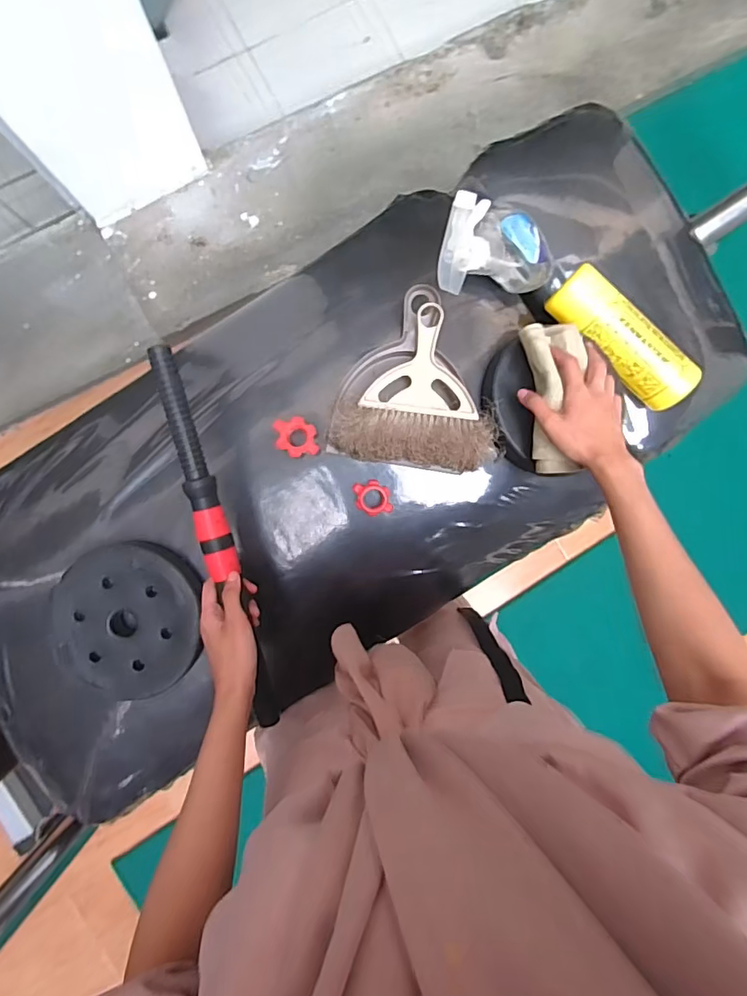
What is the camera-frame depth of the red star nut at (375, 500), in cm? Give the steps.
Opposite edges: (354, 500), (390, 494)
Physical span across the line of sight ≈ 4.2 cm
Span in the image = √((390 − 354)² + (500 − 494)²) = 36 px
Focal length ≈ 500 px
Distance = focal length × physical span / span in the image = 500 × 4.2 / 36 = 58.3 cm
